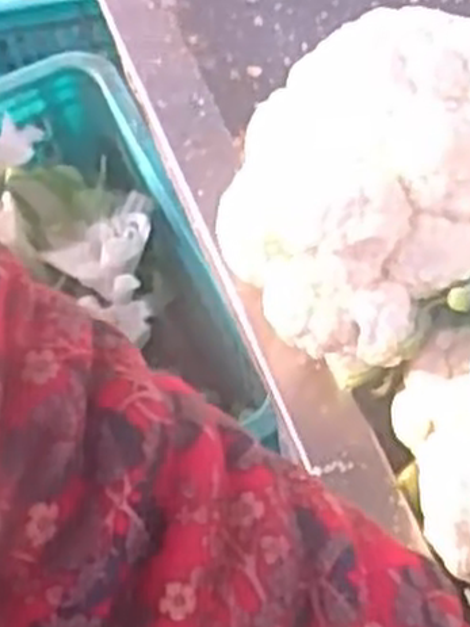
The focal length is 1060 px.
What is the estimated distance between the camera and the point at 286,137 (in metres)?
0.450

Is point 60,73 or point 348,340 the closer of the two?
point 348,340

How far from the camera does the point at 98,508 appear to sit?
1.007 feet

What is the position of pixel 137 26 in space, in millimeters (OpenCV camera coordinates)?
(-56, -164, 592)

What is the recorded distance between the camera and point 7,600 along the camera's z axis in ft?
0.990

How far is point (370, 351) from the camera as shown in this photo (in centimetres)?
43.2

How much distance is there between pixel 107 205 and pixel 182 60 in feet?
0.808

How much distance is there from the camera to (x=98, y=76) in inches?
32.20

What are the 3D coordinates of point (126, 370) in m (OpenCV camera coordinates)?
(-0.033, 0.017, 0.331)

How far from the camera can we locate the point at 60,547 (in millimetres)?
305

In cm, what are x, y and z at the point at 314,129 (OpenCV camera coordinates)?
(3.3, -7.7, 43.6)

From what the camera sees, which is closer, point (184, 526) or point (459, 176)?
point (184, 526)

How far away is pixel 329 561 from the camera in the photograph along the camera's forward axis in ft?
1.082

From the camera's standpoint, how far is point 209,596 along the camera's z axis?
315 mm

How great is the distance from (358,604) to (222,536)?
46 millimetres

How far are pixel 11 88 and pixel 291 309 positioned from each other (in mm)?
458

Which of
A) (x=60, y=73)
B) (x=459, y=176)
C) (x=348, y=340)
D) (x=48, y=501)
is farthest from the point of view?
(x=60, y=73)

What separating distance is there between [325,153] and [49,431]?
180 mm

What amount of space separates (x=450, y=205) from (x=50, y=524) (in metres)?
0.192

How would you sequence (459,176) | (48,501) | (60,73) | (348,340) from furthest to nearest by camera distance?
(60,73), (348,340), (459,176), (48,501)

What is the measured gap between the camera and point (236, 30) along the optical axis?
2.188 ft

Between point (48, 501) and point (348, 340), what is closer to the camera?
point (48, 501)

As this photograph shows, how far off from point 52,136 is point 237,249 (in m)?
0.447
